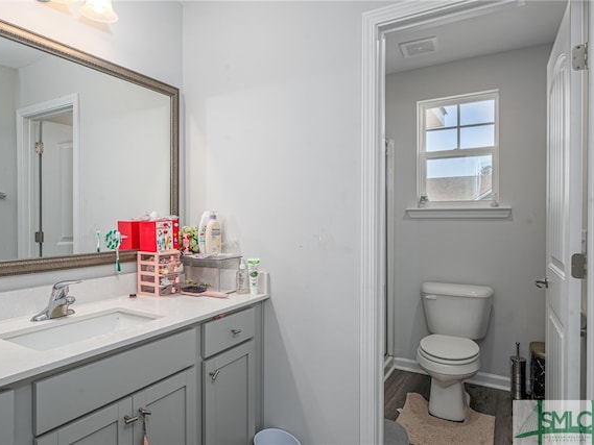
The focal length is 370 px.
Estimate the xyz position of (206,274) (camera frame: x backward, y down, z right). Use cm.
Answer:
(-204, 29, -51)

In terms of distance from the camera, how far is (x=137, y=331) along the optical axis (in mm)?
1229

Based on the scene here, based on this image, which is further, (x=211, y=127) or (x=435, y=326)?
(x=435, y=326)

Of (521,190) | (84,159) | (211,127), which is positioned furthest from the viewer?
(521,190)

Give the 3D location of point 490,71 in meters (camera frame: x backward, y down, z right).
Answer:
(-2.75, -1.11, 1.41)

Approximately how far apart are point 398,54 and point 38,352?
2765mm

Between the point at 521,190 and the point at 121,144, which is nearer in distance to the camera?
the point at 121,144

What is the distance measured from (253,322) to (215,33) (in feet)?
5.13

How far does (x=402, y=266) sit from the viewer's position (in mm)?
3084

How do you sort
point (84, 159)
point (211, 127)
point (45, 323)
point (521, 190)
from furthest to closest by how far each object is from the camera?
point (521, 190) → point (211, 127) → point (84, 159) → point (45, 323)

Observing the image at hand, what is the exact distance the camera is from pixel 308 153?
178 centimetres

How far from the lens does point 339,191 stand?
5.59 ft

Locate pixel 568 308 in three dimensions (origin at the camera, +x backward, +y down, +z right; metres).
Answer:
(-1.37, 0.31, 0.98)

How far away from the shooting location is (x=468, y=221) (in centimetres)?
283

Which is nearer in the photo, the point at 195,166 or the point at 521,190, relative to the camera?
the point at 195,166

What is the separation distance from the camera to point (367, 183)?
163 cm

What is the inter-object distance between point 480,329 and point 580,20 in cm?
202

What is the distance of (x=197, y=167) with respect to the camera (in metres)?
2.10

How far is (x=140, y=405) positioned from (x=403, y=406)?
1.88 m

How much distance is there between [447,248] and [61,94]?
2.67 meters

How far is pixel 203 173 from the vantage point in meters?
2.08

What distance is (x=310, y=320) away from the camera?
5.81 feet

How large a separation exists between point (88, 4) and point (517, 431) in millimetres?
3144
